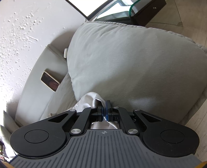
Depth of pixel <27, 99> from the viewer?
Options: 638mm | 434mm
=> 638mm
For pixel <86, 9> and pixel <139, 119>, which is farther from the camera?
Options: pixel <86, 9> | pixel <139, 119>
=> pixel <86, 9>
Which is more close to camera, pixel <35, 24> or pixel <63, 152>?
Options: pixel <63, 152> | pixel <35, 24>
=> pixel <63, 152>
